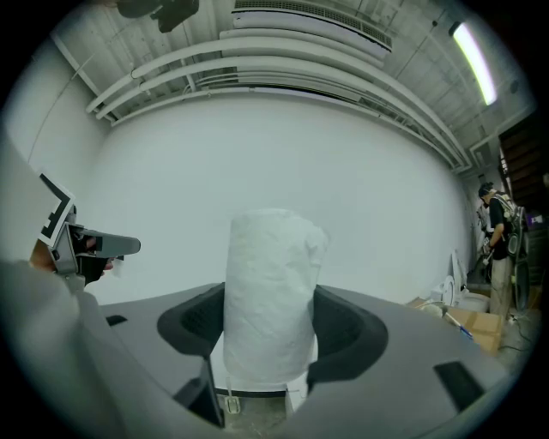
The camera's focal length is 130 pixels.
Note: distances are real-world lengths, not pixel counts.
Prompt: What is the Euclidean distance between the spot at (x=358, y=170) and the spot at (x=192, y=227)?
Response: Straight-line distance, the spot at (x=358, y=170) to the spot at (x=192, y=227): 1231 millimeters.

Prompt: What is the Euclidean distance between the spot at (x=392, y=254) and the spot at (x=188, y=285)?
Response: Straight-line distance, the spot at (x=392, y=254) to the spot at (x=188, y=285): 1432 millimeters.

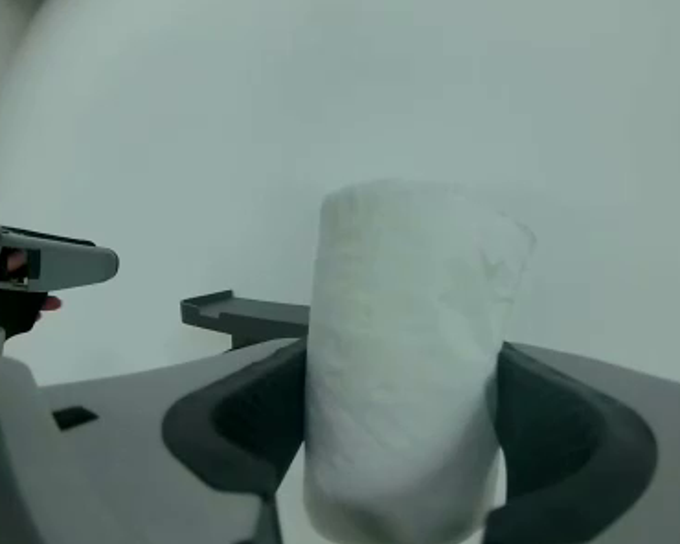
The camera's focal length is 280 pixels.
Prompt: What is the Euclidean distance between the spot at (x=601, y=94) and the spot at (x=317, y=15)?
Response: Straight-line distance, the spot at (x=601, y=94) to the spot at (x=317, y=15): 431 millimeters.

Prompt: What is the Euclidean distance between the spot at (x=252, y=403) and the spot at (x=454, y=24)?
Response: Straight-line distance, the spot at (x=252, y=403) to the spot at (x=454, y=24): 434 millimeters.

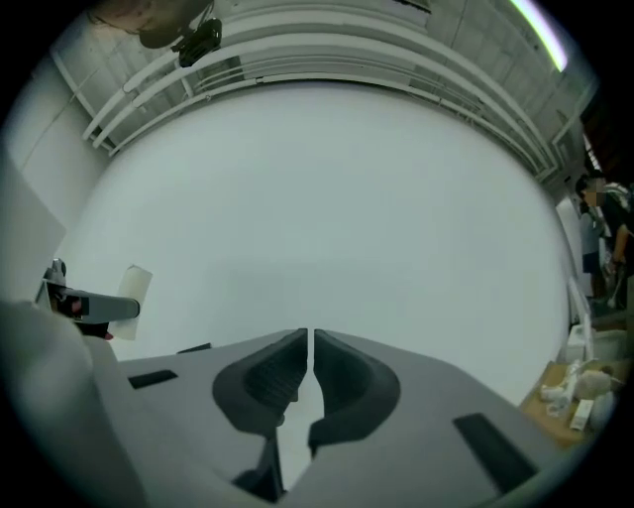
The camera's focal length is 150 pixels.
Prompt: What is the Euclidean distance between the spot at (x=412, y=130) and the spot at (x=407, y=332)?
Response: Straight-line distance, the spot at (x=412, y=130) to the spot at (x=407, y=332): 736 millimeters.

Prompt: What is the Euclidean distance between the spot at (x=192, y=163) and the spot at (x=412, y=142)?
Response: Straight-line distance, the spot at (x=192, y=163) to the spot at (x=412, y=142): 808 millimeters.

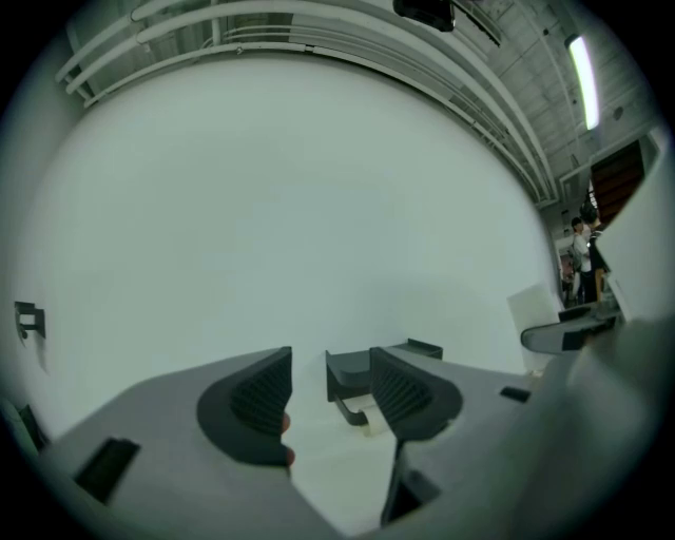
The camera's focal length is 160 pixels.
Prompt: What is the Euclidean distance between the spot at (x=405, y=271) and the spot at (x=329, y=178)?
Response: Straight-line distance, the spot at (x=405, y=271) to the spot at (x=329, y=178): 258 millimeters.

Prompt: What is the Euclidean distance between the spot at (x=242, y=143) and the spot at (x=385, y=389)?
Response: Straight-line distance, the spot at (x=242, y=143) to the spot at (x=385, y=389): 503 millimeters.

